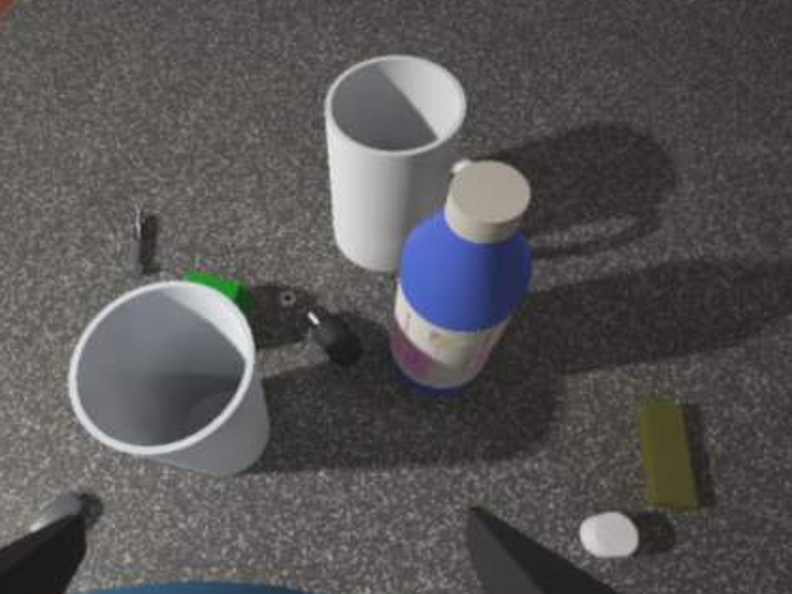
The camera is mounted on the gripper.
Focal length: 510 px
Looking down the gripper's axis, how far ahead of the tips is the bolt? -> 27.9 centimeters.
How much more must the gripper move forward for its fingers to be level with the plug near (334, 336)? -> 21.0 centimeters.
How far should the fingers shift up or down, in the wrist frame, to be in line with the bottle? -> Up by 4.9 centimeters.
